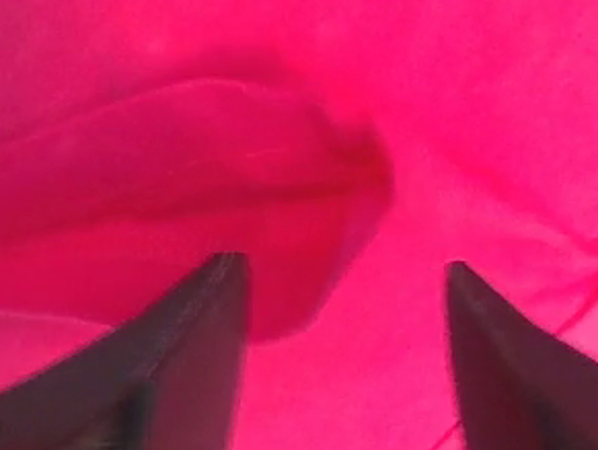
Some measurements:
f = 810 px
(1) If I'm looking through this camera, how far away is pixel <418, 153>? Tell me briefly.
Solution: Relative to the camera, pixel <418, 153> sits at a depth of 19 cm.
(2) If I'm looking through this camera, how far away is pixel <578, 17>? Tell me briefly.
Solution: Relative to the camera, pixel <578, 17> sits at a depth of 18 cm.
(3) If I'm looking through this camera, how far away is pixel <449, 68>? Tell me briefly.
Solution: Relative to the camera, pixel <449, 68> sits at a depth of 18 cm.
